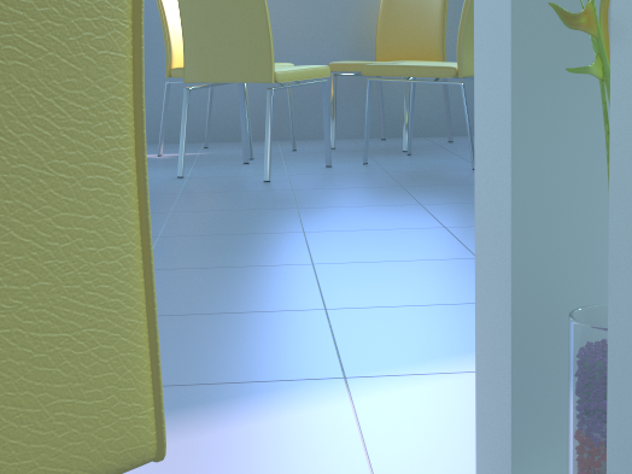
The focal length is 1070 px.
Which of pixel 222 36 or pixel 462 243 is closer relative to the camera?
pixel 462 243

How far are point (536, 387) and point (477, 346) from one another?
123mm

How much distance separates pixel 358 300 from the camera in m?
1.94

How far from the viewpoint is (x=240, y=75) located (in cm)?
362

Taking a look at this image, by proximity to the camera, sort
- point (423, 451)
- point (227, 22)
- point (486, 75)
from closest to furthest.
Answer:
point (486, 75)
point (423, 451)
point (227, 22)

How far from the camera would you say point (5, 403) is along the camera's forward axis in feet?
0.97

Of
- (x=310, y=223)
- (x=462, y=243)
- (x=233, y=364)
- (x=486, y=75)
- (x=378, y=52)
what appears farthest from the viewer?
(x=378, y=52)

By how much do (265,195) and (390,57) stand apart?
1.82 m

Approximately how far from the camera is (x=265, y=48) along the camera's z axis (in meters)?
3.57

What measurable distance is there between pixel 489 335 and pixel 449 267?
1.33 metres

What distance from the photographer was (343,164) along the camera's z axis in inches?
160

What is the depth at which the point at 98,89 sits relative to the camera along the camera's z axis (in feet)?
1.02

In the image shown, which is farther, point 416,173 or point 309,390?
point 416,173

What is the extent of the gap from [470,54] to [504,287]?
3.11 m

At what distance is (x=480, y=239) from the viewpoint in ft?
2.92

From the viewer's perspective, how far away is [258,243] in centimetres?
252

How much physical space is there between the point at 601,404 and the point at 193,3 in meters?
3.15

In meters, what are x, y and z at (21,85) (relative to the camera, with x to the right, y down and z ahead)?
(-0.08, -0.04, 0.29)

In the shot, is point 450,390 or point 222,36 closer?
point 450,390

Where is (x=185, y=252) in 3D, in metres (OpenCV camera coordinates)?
(-0.29, 0.03, 2.42)

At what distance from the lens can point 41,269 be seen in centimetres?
30

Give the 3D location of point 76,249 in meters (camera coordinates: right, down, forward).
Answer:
(-0.07, 0.00, 0.31)

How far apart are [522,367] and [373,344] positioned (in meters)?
0.86
